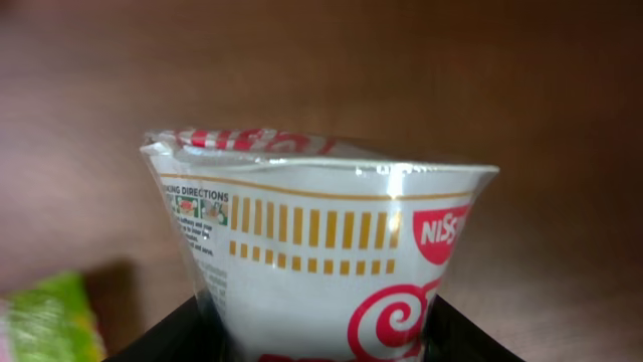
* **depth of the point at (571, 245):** 11.6 inches
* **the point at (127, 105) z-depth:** 9.9 inches
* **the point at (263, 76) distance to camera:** 10.3 inches
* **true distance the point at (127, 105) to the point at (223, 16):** 4.0 inches
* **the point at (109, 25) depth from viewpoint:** 9.8 inches
